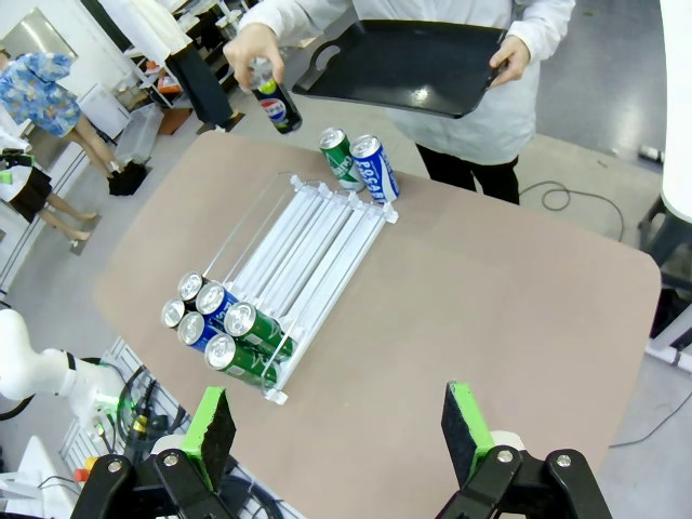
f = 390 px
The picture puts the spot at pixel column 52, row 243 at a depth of 3.0 m.
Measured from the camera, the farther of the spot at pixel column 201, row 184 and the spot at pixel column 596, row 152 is the spot at pixel column 596, row 152.
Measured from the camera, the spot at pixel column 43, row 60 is 1.7 m away.
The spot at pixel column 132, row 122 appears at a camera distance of 2.9 m.
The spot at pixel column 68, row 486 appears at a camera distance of 0.8 m.
